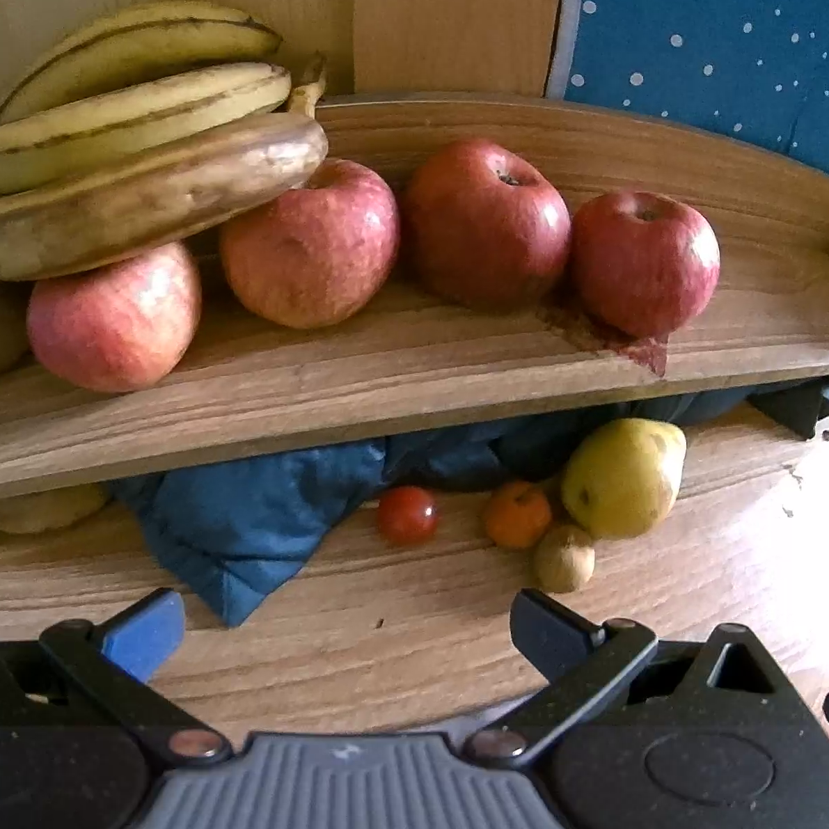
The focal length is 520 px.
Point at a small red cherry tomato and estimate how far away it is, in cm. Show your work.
Pixel: (406, 511)
Edges: (377, 516), (438, 516)
Apparent size = 438 - 377 = 61 px
True size: about 2.6 cm
Distance = focal length * true size / apparent size = 520 * 2.6 / 61 = 22.2 cm
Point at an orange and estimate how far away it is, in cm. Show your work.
Pixel: (518, 511)
Edges: (492, 540), (542, 490)
Apparent size = sqrt((542 - 492)^2 + (540 - 490)^2) = 71 px
True size: about 3.1 cm
Distance = focal length * true size / apparent size = 520 * 3.1 / 71 = 22.7 cm
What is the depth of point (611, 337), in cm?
19.6
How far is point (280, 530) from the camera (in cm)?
20.5
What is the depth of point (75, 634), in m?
0.084
